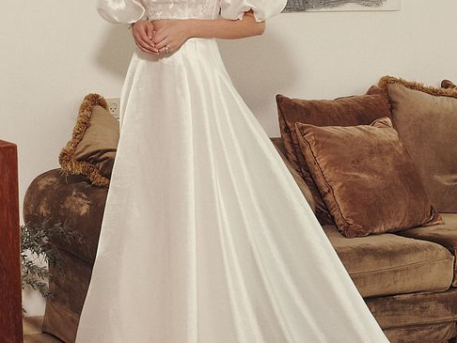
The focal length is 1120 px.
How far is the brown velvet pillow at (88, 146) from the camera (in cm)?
429.7
